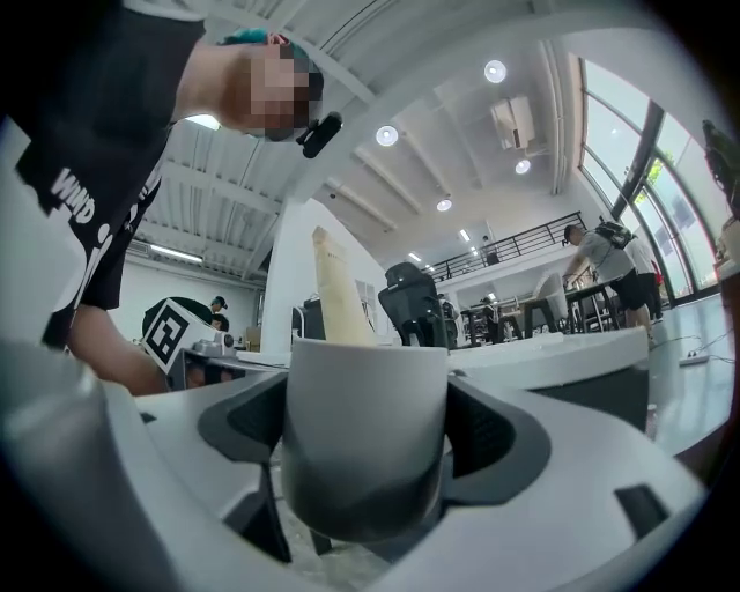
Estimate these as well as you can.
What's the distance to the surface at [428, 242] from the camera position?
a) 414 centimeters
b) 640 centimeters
b
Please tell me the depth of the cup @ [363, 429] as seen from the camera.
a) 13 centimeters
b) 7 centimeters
b
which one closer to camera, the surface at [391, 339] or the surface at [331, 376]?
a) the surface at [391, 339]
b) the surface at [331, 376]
b
